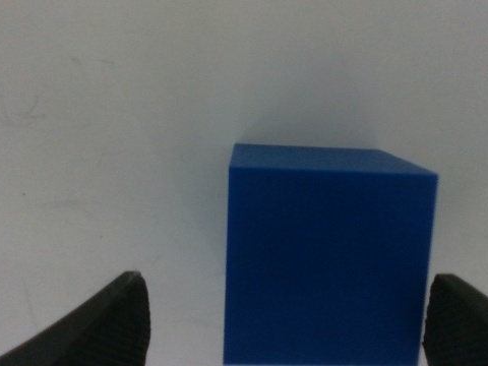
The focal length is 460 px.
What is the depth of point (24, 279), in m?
0.165
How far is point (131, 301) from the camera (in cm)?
10.4
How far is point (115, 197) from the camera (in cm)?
16.2
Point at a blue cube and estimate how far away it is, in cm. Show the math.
Location: (330, 253)
Endpoints: (226, 254), (429, 260)
Span in pixels = √((429 - 226)² + (260 - 254)²) = 203 px
True span ≈ 5.2 cm
Distance = focal length · true span / span in pixels = 460 · 5.2 / 203 = 11.8 cm
